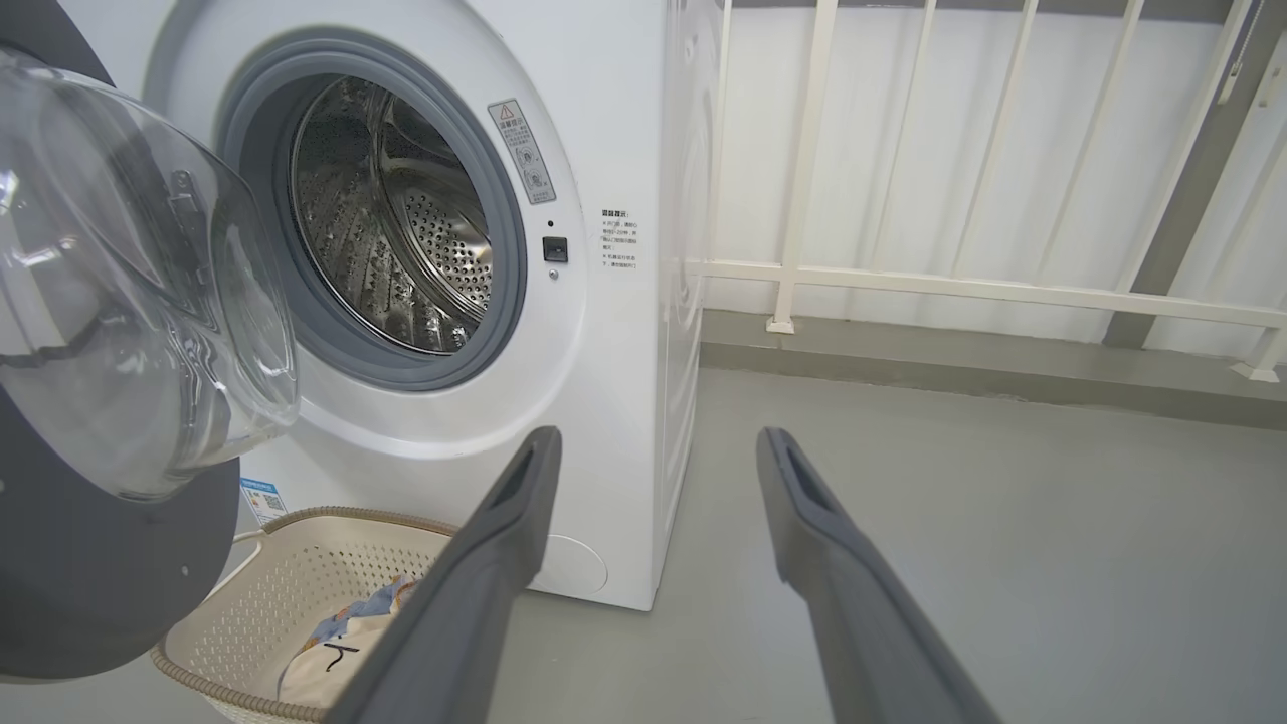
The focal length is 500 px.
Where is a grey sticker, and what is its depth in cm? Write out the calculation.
Pixel: (523, 151)
Opposite edges: (502, 103), (546, 201)
Size in pixels = sqrt((546 - 502)^2 + (201 - 103)^2) = 107 px
Physical size: about 7.9 cm
Distance = focal length * physical size / size in pixels = 500 * 7.9 / 107 = 36.9 cm
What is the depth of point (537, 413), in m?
0.477
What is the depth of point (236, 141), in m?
0.432
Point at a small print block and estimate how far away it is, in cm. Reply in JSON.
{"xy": [620, 241], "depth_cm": 38.6}
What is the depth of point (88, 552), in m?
0.232
